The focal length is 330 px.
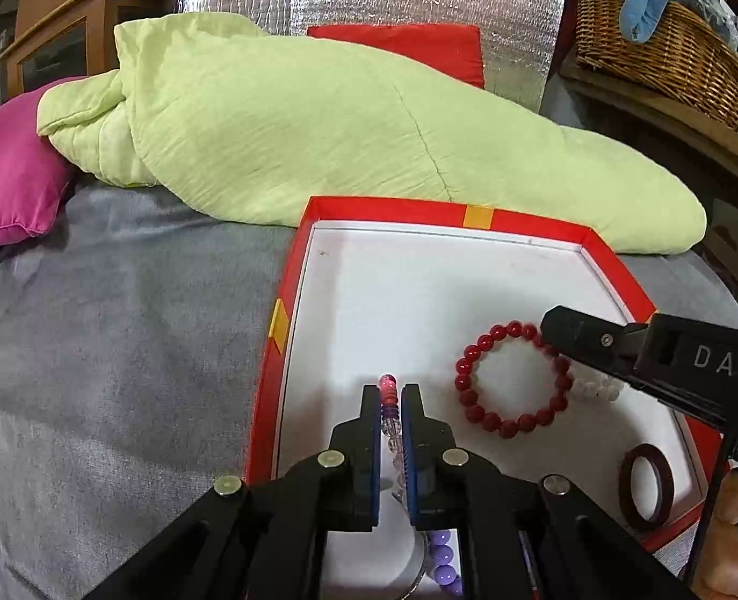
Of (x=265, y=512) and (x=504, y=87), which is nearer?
(x=265, y=512)

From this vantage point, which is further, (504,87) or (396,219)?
(504,87)

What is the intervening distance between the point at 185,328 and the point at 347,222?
0.486ft

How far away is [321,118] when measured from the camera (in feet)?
0.760

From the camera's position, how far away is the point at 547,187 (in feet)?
0.865

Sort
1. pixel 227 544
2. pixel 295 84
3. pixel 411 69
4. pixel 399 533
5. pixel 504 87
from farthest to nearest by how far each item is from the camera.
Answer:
pixel 504 87 → pixel 411 69 → pixel 295 84 → pixel 399 533 → pixel 227 544

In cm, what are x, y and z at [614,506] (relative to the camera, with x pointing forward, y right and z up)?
(10.9, 12.6, -10.7)

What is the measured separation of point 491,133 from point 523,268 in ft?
0.415

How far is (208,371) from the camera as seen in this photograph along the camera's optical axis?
17.1 cm

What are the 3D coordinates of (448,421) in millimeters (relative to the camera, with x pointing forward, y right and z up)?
(151, 39, -60)

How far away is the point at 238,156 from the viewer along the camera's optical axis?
235mm

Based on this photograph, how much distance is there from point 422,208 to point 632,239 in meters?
0.251

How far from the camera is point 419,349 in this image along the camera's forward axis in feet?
0.598

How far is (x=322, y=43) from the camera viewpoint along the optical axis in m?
0.242

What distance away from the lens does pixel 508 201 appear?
26.9 centimetres

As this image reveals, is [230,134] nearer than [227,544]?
No

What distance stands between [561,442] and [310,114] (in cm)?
28.0

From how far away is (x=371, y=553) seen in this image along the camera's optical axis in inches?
4.17

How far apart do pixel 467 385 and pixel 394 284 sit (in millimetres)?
87

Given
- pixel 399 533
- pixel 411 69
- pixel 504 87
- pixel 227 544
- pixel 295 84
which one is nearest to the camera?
pixel 227 544

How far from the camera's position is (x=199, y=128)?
8.35 inches

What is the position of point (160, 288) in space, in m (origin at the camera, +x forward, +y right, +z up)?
(0.215, -0.159, 0.010)

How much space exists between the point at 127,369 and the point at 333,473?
171 mm
